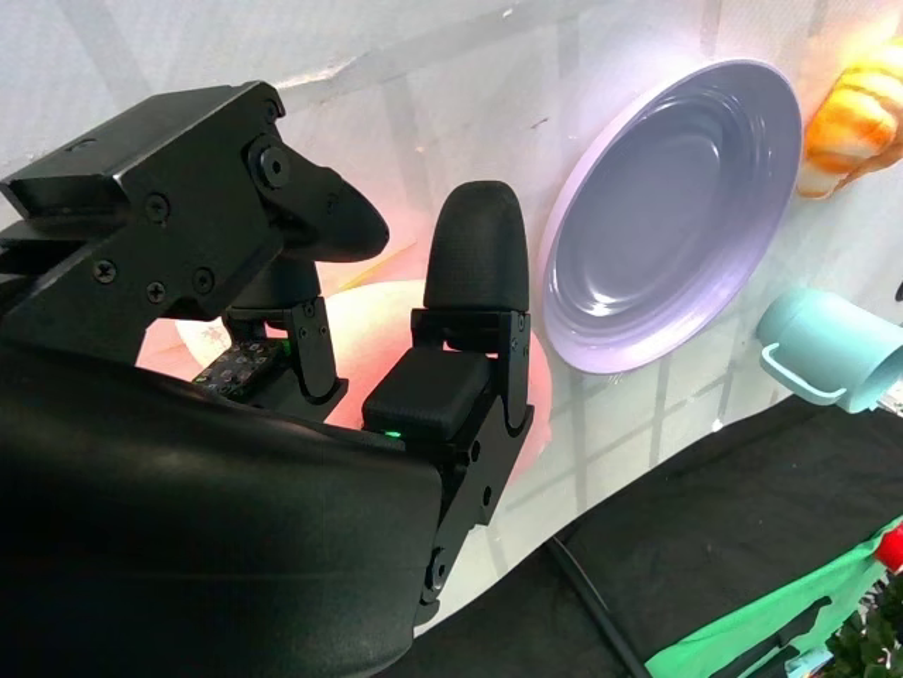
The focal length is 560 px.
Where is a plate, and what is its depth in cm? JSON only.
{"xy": [669, 211], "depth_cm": 35.1}
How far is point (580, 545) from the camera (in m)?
0.813
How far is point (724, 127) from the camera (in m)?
0.323
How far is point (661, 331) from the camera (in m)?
0.397
